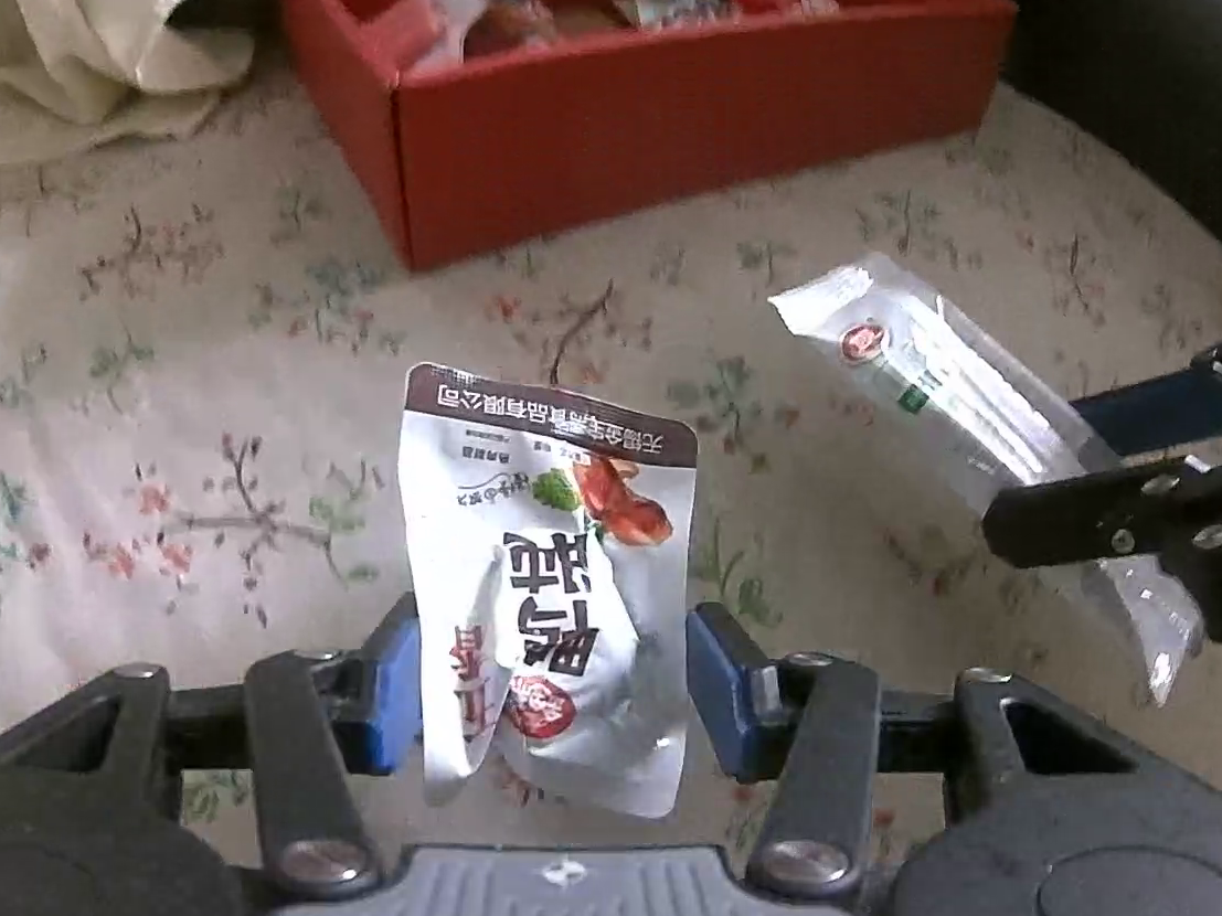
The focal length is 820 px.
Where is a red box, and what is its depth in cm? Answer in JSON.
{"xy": [478, 156], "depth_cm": 23.7}
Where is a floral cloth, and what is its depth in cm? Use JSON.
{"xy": [98, 400], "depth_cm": 22.7}
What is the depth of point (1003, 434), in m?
0.176
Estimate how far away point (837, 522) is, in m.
0.217
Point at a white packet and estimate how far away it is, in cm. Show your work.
Position in the image: (545, 504)
Endpoints: (414, 586), (685, 595)
Size in the image = √((685 - 414)² + (595 - 586)²) = 271 px
Real size ≈ 5.1 cm
Distance = focal length · real size / size in the image = 820 · 5.1 / 271 = 15.4 cm
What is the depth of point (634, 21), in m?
0.377
